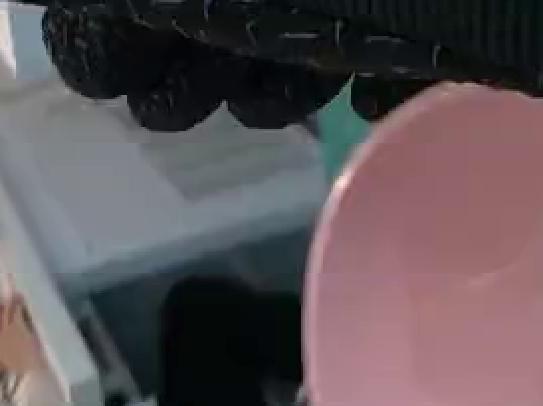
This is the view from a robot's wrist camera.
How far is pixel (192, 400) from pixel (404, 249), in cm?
Around 105.2 centimetres
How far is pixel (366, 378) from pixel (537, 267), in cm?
Around 5.0 centimetres
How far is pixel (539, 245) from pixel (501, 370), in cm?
Around 3.5 centimetres
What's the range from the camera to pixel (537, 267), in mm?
Around 191 millimetres
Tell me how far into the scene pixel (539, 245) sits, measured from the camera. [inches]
Around 7.4 inches
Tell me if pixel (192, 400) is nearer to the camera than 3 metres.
Yes
